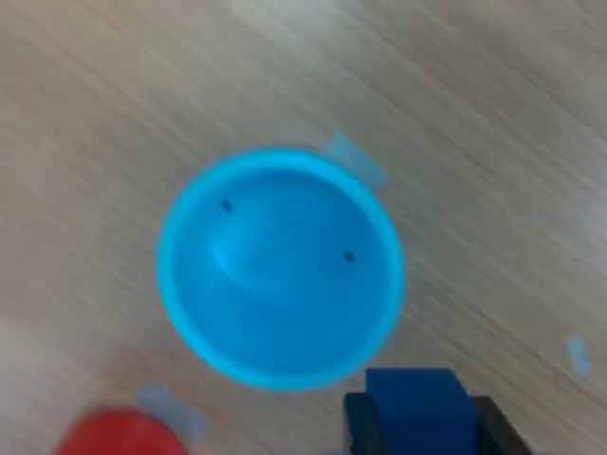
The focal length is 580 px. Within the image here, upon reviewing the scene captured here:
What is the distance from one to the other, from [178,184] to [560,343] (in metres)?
0.221

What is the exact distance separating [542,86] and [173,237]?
18.7 cm

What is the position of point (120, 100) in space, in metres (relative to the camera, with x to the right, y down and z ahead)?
(-0.090, -0.064, 0.290)

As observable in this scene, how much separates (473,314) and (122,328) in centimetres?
19.3

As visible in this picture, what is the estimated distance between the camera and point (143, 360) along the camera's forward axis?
1.081 ft

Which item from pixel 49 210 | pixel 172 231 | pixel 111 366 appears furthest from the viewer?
pixel 111 366

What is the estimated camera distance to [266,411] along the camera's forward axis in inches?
13.19

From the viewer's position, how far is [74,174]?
30.2cm

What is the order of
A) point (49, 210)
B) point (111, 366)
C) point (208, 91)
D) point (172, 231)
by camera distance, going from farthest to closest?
point (111, 366) → point (49, 210) → point (208, 91) → point (172, 231)

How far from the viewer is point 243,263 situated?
0.306 metres

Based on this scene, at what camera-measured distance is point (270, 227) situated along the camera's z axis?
0.984 ft

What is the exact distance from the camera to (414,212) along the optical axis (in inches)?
11.80

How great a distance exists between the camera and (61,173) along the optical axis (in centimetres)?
30.2

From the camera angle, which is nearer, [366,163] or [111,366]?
[366,163]

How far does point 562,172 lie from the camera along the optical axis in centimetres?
29.1

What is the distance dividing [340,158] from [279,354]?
4.01 inches

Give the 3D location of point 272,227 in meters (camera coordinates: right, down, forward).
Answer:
(-0.016, -0.001, 0.300)

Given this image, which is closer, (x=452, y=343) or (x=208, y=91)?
(x=208, y=91)

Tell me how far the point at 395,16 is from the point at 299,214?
0.346 ft

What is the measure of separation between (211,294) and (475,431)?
17.0cm

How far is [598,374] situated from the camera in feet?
1.051

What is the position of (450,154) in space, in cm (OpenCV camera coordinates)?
(7.4, -3.7, 29.1)

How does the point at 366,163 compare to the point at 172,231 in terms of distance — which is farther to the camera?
the point at 366,163
